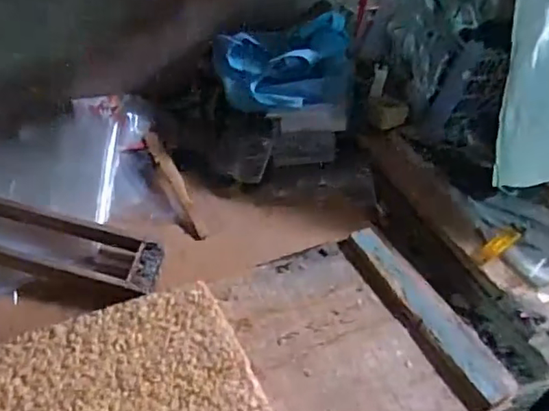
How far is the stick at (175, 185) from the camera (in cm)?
87.5
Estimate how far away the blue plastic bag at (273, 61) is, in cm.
90.8
